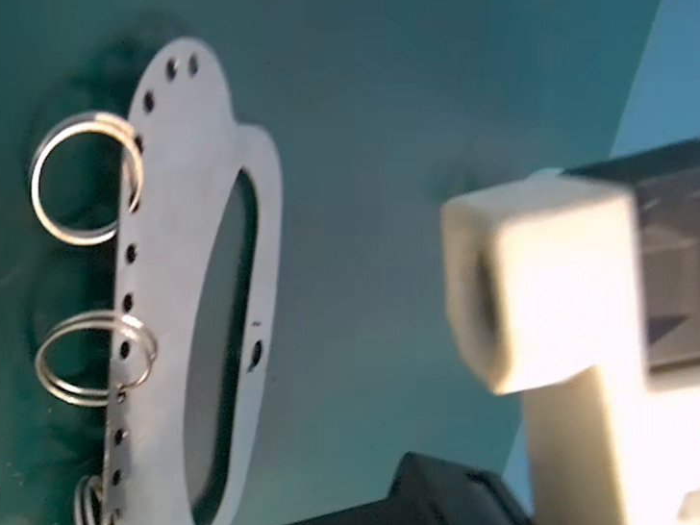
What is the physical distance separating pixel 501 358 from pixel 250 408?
4.16 inches

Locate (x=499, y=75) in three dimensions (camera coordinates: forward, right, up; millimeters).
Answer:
(347, 61, 76)

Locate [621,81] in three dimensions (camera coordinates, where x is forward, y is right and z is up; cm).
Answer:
(59.6, 18.9, 11.9)

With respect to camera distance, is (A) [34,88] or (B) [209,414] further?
(B) [209,414]

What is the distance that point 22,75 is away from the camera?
112 millimetres

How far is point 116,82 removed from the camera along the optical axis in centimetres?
13.3

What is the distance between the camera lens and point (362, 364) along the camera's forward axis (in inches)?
11.13

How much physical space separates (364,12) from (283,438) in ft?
0.436

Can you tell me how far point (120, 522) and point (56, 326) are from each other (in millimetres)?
51

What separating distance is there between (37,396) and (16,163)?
0.046 m

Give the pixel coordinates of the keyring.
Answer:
[182, 262]

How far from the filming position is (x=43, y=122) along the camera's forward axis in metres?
0.117

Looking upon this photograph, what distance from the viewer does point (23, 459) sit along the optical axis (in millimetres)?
125

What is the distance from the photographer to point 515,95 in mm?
377

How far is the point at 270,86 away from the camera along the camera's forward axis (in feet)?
0.601

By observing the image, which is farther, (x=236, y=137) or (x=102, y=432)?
(x=236, y=137)

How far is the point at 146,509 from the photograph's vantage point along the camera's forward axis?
0.155 meters

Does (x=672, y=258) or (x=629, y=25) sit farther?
(x=629, y=25)
